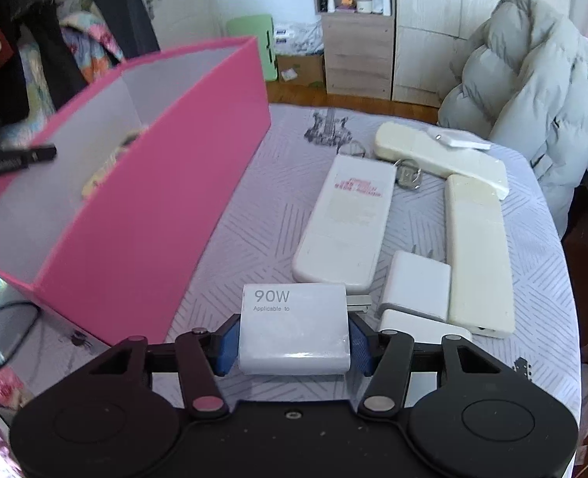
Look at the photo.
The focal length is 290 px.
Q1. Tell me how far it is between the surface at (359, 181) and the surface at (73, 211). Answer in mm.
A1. 309 millimeters

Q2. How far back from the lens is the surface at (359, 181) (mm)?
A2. 220 millimeters

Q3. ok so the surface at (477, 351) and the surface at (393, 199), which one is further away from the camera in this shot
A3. the surface at (393, 199)

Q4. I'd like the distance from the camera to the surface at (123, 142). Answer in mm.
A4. 312 millimeters

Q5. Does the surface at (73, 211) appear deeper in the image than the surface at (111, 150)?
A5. no

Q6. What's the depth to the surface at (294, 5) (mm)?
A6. 1561 millimeters

